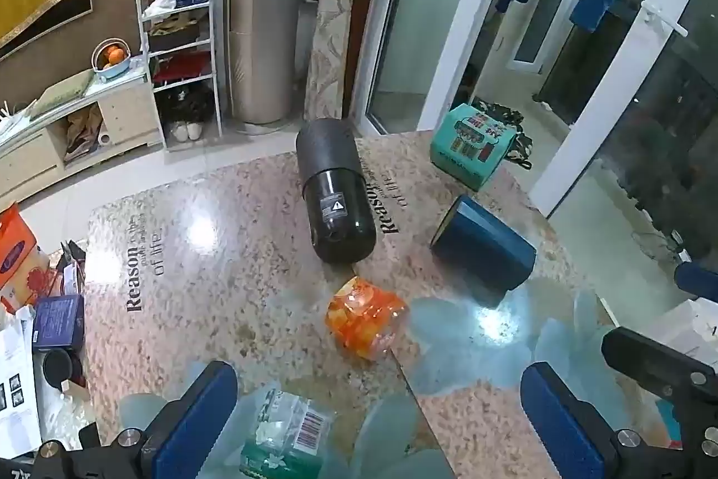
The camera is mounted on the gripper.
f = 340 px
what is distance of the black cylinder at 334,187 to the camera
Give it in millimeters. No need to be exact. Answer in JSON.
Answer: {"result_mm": 351}
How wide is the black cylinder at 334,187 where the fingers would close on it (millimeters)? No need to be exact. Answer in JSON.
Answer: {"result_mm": 70}
